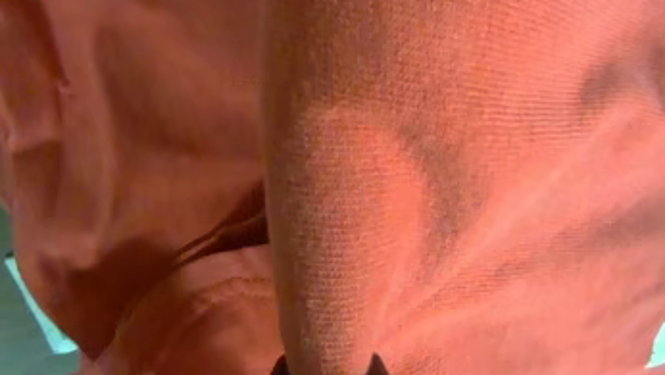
**Question:** Which is further into the scene, the spot at (585, 366) or the spot at (512, 85)?
**Answer:** the spot at (585, 366)

**Question:** What's the depth of the spot at (148, 52) in this frame, in metres?
**Answer:** 0.154 m

**Question:** How far is the spot at (148, 52) to the spot at (541, 243), in metres?
**Answer:** 0.110 m

**Question:** What's the distance from my viewpoint to the spot at (541, 243), in metres?
**Answer:** 0.161 m

**Question:** Say the depth of the spot at (172, 327). (in metres)
**Answer:** 0.169 m

**Question:** What's the camera's distance to the spot at (131, 185), in metres?
**Answer:** 0.161 m

**Question:** Quick one: depth of the spot at (25, 283), in metres?
**Answer:** 0.163 m

